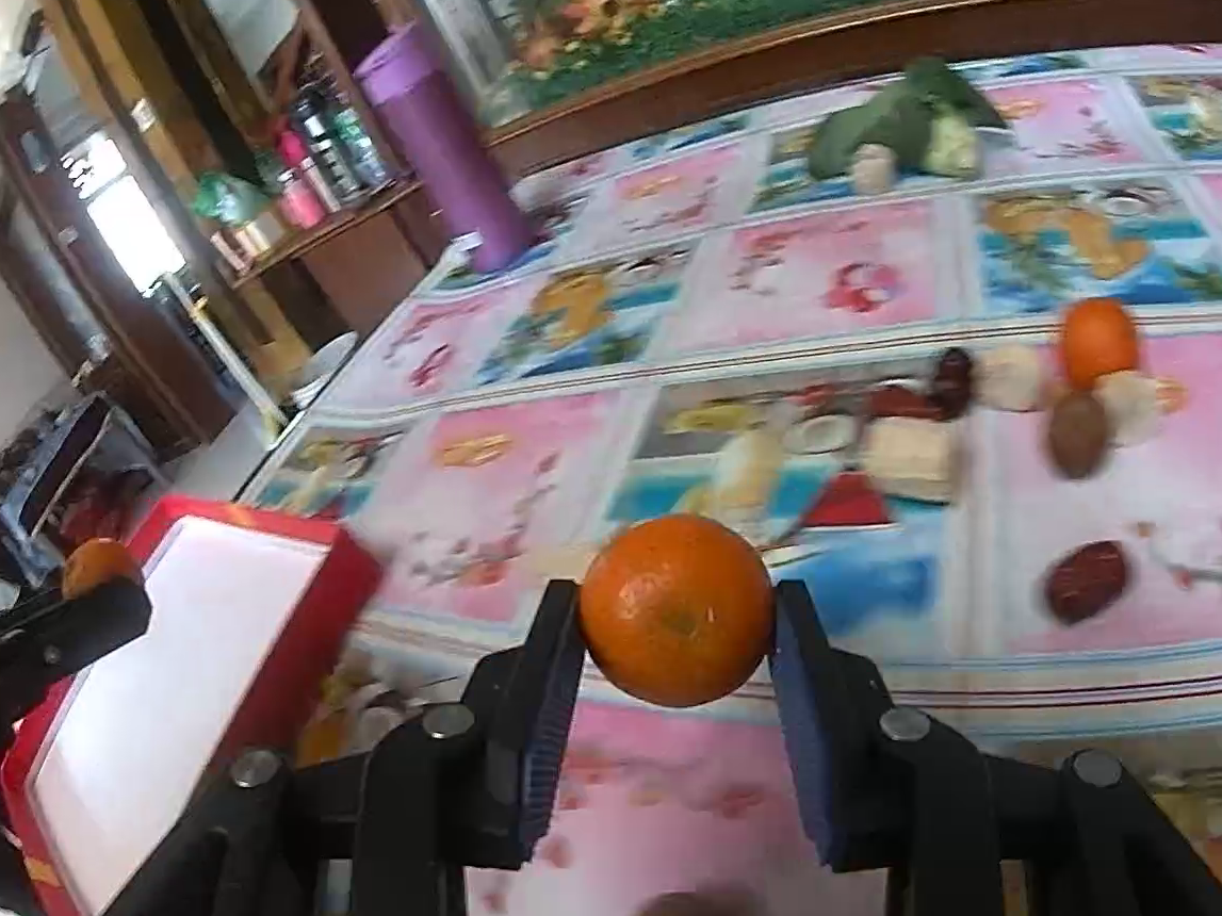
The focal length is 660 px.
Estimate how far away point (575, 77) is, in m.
1.26
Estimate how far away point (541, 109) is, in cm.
130.4
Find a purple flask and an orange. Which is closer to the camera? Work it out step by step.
Purple flask: pixel (403, 78), depth ≈ 41.6 cm
Orange: pixel (675, 602), depth ≈ 10.9 cm
Comparison: 10.9 < 41.6
Answer: orange
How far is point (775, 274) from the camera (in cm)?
33.6
